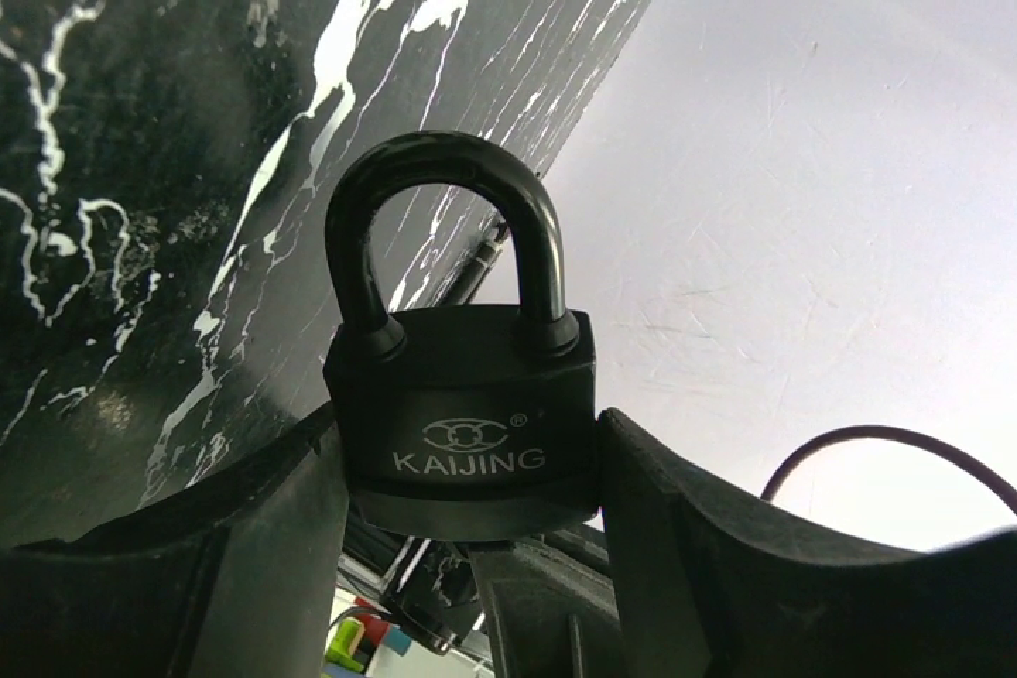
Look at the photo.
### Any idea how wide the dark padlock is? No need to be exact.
5 centimeters

